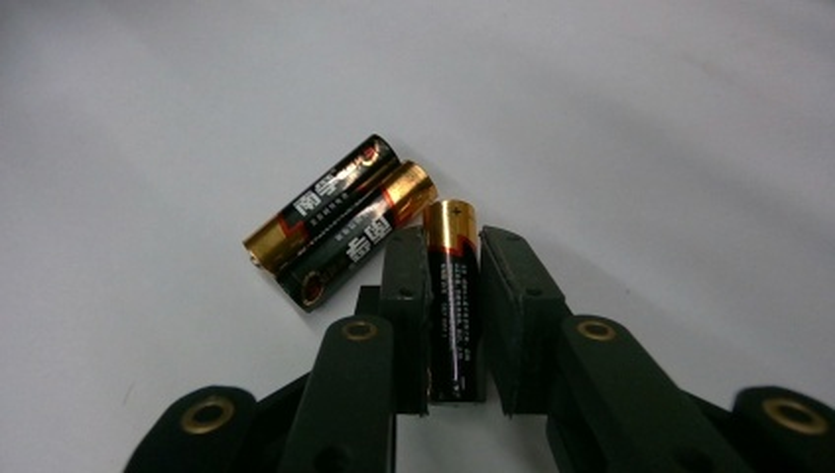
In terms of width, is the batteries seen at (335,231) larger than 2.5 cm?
Nope.
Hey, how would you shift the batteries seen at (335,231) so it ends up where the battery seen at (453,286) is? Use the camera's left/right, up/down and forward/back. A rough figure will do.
Right by 3 cm / down by 1 cm / back by 3 cm.
